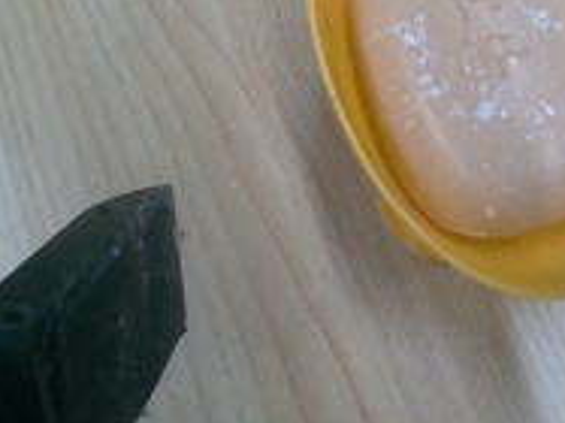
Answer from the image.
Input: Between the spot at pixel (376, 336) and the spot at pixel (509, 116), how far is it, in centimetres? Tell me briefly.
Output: distance from the spot at pixel (509, 116) to the spot at pixel (376, 336) is roughly 7.4 cm
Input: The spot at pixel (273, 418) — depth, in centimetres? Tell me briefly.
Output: From where the picture was taken, the spot at pixel (273, 418) is about 18.1 cm away.
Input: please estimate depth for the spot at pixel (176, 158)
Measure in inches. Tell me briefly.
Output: In camera coordinates, the spot at pixel (176, 158) has a depth of 8.0 in.
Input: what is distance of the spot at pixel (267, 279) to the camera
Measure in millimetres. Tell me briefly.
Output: From where the picture was taken, the spot at pixel (267, 279) is about 191 mm away.
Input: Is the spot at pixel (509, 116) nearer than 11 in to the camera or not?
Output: yes
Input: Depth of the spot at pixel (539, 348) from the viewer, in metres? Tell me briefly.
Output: Seen from the camera, the spot at pixel (539, 348) lies at a depth of 0.173 m.
